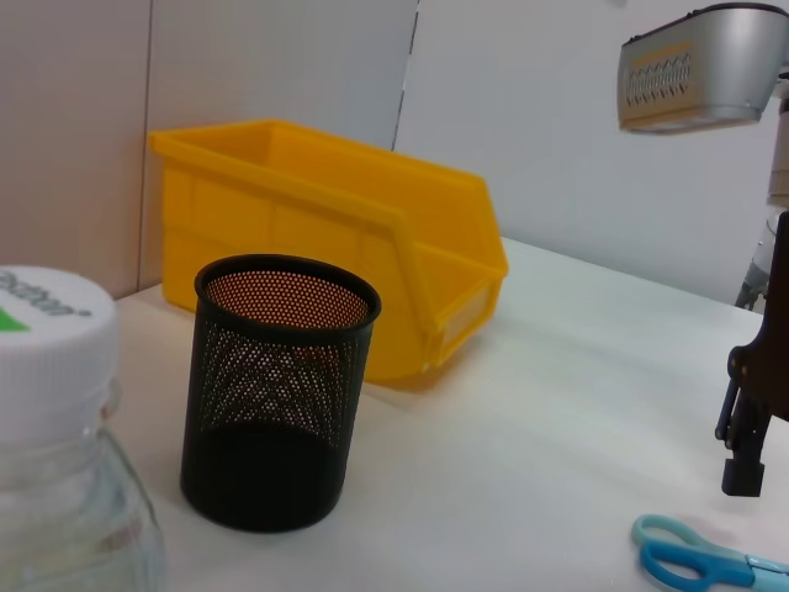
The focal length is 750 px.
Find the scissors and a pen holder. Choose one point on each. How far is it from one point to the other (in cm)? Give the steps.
Scissors: pixel (670, 542), depth ≈ 37.9 cm
Pen holder: pixel (261, 397), depth ≈ 31.4 cm
Gap across the image ≈ 21.0 cm
Depth gap = 37.9 − 31.4 = 6.5 cm
Distance = √(gap across the image² + depth gap²) = √(21.0² + 6.5²) = 22.0 cm
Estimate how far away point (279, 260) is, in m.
0.366
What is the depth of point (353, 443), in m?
0.411
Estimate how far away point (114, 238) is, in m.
0.502
